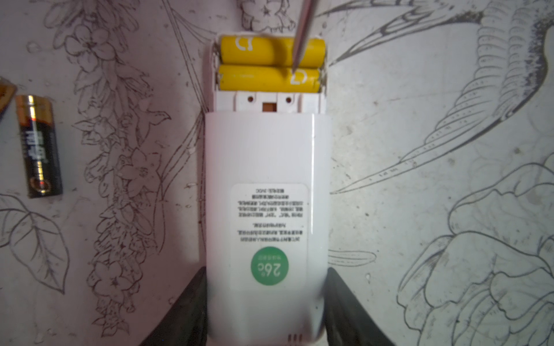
Operator: Give me the width of the round green sticker, please. Tell me briefly.
Robot: Somewhere near 1.5 cm.
Operator: how far away is the yellow battery seen at (247, 78) from the camera in this shot
Tell me briefly.
Robot: Estimated at 8.0 cm.
Operator: Actual length of the yellow battery seen at (247, 78), please. Tell me briefly.
Robot: Looks like 4.2 cm.
